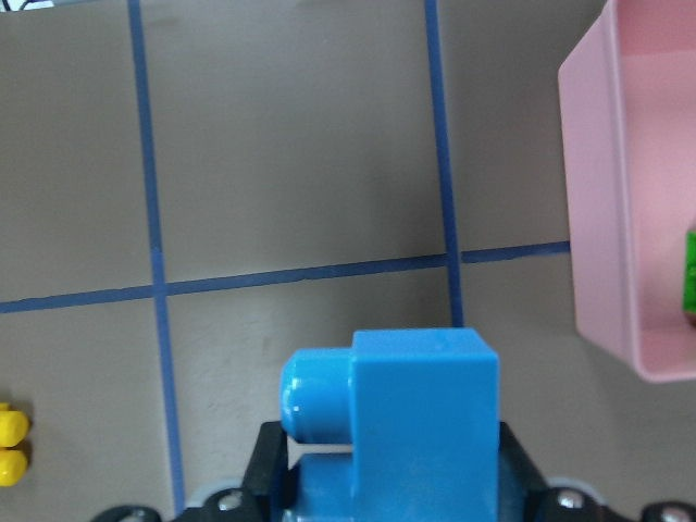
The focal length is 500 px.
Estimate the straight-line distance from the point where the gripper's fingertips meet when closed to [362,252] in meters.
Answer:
0.261

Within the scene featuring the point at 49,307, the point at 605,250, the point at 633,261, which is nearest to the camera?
the point at 633,261

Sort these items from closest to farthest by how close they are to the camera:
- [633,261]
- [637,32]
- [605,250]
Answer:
[633,261], [605,250], [637,32]

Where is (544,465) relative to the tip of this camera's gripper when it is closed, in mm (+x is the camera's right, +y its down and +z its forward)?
(147, 112, 256)

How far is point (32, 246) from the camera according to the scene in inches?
16.27

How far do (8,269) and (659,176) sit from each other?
1.771ft

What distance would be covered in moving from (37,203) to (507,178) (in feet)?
1.268

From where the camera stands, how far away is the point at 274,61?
1.348ft

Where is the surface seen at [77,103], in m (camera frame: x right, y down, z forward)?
(-0.226, -0.128, 0.411)

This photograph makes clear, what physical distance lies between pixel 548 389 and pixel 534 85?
251mm

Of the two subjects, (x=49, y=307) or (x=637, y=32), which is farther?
(x=49, y=307)

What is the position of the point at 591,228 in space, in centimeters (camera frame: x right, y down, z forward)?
(17.5, -2.3, 37.0)

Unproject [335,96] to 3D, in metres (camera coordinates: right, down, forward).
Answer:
(-0.014, -0.134, 0.411)

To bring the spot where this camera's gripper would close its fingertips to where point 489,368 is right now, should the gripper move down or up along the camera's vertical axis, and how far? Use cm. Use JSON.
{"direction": "up", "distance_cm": 3.1}

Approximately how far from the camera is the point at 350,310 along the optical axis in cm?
41.4

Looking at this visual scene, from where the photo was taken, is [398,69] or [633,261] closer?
[633,261]

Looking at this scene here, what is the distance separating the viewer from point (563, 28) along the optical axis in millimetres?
409

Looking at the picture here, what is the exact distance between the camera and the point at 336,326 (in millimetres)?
415

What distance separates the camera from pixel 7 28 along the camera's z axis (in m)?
0.411

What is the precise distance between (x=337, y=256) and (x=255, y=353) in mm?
106

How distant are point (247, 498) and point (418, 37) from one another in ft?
1.274

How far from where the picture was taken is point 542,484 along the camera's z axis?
11.7 centimetres

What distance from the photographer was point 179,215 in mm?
413

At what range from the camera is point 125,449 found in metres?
0.417

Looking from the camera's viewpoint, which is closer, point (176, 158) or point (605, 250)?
point (605, 250)

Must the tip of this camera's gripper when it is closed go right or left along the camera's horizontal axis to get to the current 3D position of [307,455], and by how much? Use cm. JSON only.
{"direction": "left", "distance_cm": 2.5}

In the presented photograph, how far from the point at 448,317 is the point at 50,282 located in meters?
0.329
